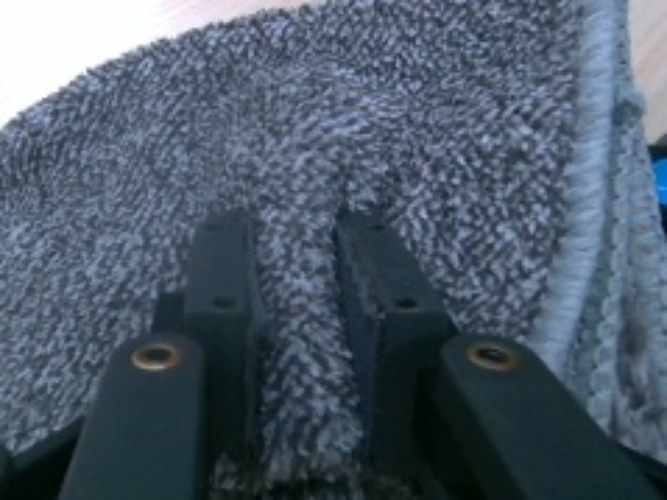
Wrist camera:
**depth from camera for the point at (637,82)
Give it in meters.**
Approximately 0.204 m.

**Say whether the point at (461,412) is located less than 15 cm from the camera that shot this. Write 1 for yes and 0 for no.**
1

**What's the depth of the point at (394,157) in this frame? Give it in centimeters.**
Somewhere near 11.0 cm.

